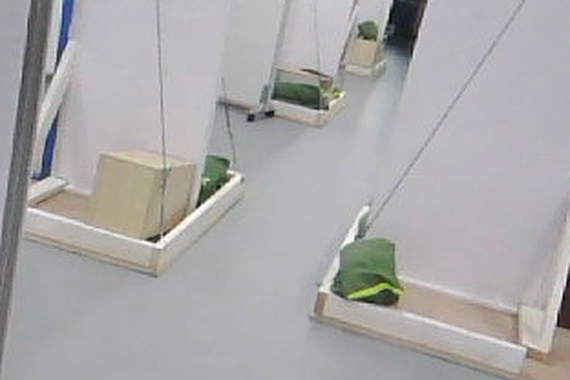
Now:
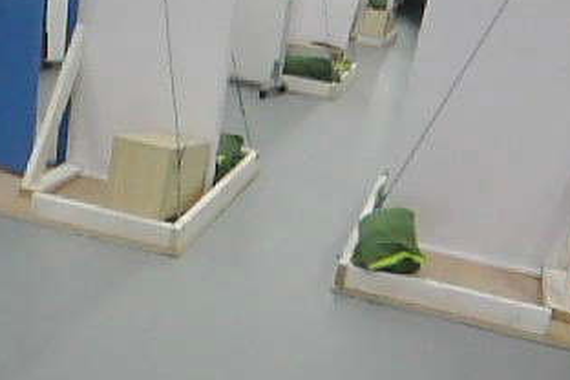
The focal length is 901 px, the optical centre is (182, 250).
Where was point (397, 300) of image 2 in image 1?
[374, 331]
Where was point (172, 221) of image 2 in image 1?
[154, 241]
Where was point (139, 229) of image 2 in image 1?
[121, 246]
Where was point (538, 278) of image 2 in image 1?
[514, 316]
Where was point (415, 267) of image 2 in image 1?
[394, 299]
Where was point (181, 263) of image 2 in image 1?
[161, 283]
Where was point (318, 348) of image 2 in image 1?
[294, 375]
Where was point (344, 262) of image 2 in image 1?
[324, 290]
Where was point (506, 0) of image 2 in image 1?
[496, 40]
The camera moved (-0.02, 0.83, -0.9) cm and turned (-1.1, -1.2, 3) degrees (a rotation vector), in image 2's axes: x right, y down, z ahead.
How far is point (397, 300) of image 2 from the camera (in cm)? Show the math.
Match in image 1: (374, 331)
Lens distortion: small
Corrected for the turn = (374, 331) rotated by (1.1, 1.2, -3) degrees = (397, 303)
Disparity in y = 303 - 300 = 3 px, too small to triangulate
Estimated depth ~ 281.3 cm
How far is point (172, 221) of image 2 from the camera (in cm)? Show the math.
Match in image 1: (154, 241)
Lens distortion: small
Corrected for the turn = (154, 241) rotated by (1.1, 1.2, -3) degrees = (172, 225)
Disparity in y = 225 - 221 = 4 px, too small to triangulate
Estimated depth ~ 309.3 cm
